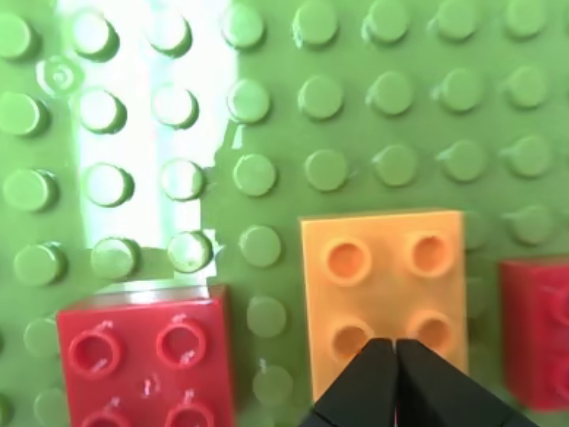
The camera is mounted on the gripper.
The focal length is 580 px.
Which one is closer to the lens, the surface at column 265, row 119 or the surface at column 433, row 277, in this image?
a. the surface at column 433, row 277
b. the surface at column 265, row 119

a.

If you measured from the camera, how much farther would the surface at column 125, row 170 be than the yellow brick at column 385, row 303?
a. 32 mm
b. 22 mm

b.

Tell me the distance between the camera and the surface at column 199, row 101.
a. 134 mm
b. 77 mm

a.

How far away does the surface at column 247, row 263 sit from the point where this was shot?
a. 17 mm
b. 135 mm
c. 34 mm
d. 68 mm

b.

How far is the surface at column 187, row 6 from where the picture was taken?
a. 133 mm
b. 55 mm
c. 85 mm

a.

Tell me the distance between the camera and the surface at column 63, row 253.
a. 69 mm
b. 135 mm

b.

